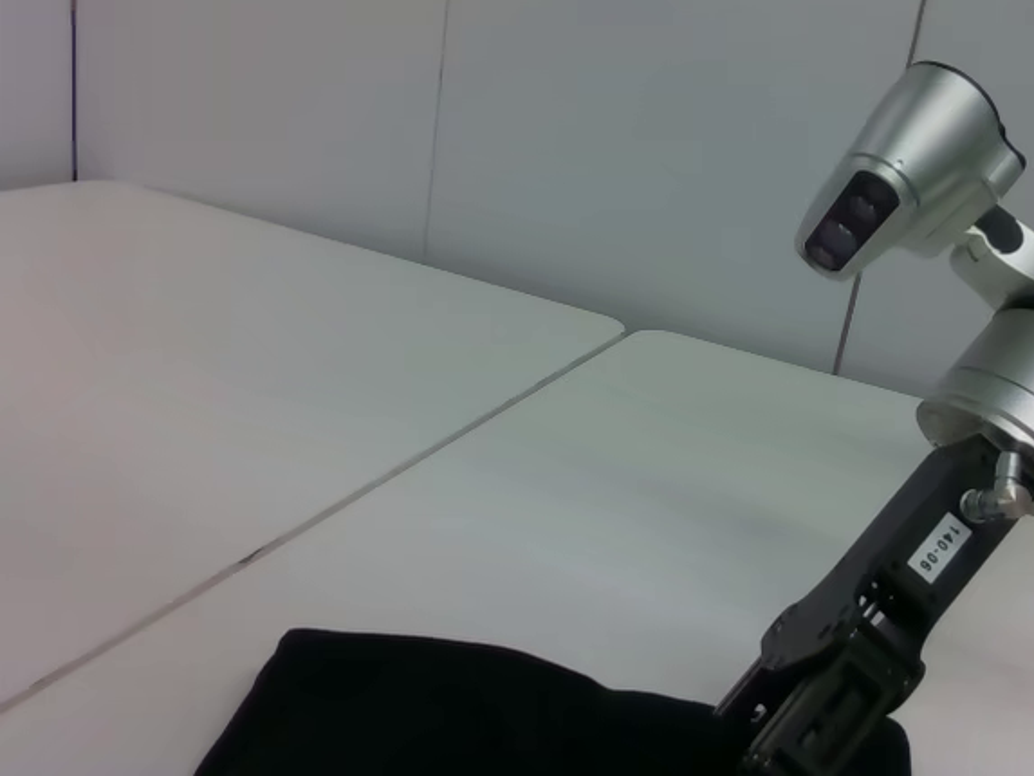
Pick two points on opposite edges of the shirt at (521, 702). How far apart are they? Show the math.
True size ~ 16.8 cm
Edge pixels: (244, 702), (699, 702)
Apparent size = 699 - 244 = 455 px
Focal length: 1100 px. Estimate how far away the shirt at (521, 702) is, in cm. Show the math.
Depth = focal length * true size / apparent size = 1100 * 16.8 / 455 = 40.6 cm
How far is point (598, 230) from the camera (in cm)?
91.9
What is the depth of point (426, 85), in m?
0.944
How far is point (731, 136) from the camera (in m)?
0.856
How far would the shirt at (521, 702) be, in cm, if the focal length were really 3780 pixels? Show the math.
Depth = focal length * true size / apparent size = 3780 * 16.8 / 455 = 139.6 cm
